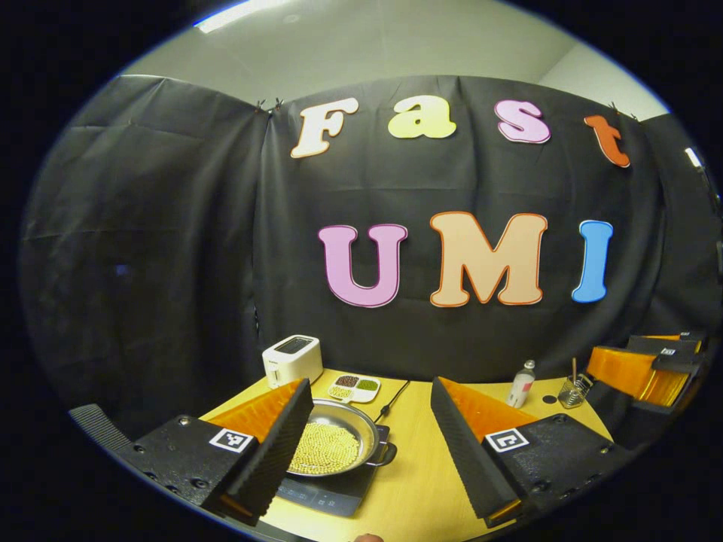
Of the surface at (248, 159) and the surface at (410, 297), the shallower in depth is the surface at (410, 297).
The z-distance from the camera to the surface at (399, 309) is 724 mm.
The distance between the lens and the surface at (232, 372) is 833 mm.
The distance of the surface at (232, 372) from the surface at (535, 271) is about 1180 mm.
